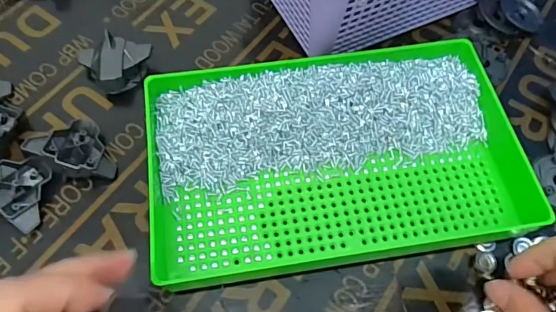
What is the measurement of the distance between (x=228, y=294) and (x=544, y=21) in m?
0.358

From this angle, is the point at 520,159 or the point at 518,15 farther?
the point at 518,15

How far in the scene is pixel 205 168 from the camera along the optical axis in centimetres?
29.7

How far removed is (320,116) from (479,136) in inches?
4.65

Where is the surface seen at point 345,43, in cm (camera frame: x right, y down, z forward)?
(5.4, -9.0, 34.5)

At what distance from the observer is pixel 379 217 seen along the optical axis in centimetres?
29.1

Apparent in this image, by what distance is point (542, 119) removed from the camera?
34.2 cm

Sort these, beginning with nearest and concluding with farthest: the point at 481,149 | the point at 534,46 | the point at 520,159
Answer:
the point at 520,159 → the point at 481,149 → the point at 534,46

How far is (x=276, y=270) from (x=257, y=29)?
214 mm

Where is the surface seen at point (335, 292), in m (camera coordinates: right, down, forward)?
(0.037, 0.089, 0.279)

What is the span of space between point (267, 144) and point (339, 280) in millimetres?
103

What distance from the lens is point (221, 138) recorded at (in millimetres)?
296

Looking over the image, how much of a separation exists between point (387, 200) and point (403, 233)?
2.4 centimetres

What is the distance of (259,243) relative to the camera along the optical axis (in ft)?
0.921

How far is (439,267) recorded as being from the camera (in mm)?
289

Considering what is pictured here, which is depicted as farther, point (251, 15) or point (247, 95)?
point (251, 15)

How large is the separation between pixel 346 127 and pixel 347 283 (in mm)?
106

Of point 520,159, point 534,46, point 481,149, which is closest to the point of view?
point 520,159

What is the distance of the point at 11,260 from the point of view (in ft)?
0.928

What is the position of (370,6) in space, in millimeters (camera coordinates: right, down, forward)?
(67, -108, 313)

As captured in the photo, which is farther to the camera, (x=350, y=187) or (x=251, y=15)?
(x=251, y=15)

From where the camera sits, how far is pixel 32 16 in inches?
14.90

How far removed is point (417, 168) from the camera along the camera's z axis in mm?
308
